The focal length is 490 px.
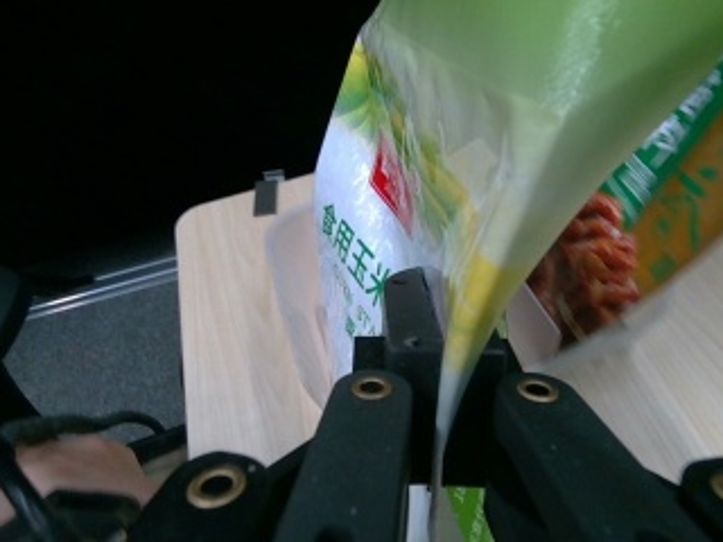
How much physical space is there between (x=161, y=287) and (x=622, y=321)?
117.3cm

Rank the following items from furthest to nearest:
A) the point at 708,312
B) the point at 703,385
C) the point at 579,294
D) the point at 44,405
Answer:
1. the point at 44,405
2. the point at 708,312
3. the point at 703,385
4. the point at 579,294

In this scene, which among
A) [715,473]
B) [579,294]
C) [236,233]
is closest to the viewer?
[715,473]

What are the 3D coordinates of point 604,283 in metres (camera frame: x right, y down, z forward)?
(0.138, 0.007, 0.274)

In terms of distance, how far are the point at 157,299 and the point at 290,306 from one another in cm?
100.9

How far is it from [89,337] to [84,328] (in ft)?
0.112

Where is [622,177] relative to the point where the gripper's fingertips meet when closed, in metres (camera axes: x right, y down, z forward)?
(0.142, -0.062, 0.173)

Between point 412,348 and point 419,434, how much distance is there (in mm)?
14

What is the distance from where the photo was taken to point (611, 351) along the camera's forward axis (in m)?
0.325

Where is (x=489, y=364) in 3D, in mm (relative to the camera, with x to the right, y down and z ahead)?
(20, 15, 77)

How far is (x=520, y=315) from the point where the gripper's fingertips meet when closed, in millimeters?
239

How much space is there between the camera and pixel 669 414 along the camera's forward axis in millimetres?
306

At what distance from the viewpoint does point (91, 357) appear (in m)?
1.158

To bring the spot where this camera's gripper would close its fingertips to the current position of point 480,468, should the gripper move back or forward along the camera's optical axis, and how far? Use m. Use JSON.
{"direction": "back", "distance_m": 0.032}

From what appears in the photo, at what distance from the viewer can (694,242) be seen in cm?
22.0

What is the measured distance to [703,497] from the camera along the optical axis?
52 millimetres

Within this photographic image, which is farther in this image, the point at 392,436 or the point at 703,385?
the point at 703,385

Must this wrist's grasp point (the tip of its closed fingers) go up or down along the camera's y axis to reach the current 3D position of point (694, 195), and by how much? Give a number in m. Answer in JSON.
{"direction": "up", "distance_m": 0.043}

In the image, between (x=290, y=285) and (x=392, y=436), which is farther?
(x=290, y=285)

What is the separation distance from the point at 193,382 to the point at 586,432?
0.345 metres

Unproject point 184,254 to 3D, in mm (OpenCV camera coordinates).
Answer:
(-156, -15, 439)

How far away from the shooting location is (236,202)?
470 mm

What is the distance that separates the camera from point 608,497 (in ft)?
0.165

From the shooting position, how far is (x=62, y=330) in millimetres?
1211

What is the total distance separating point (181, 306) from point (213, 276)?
0.035 metres

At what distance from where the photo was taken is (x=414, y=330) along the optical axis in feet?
0.276
